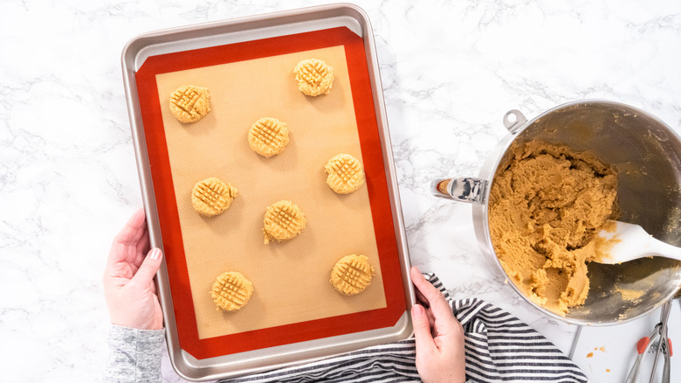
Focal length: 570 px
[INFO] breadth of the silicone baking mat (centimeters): 30.3
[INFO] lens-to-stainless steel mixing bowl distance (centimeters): 68.9
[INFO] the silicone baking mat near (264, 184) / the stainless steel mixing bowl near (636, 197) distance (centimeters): 46.3
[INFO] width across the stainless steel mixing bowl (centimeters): 25.7
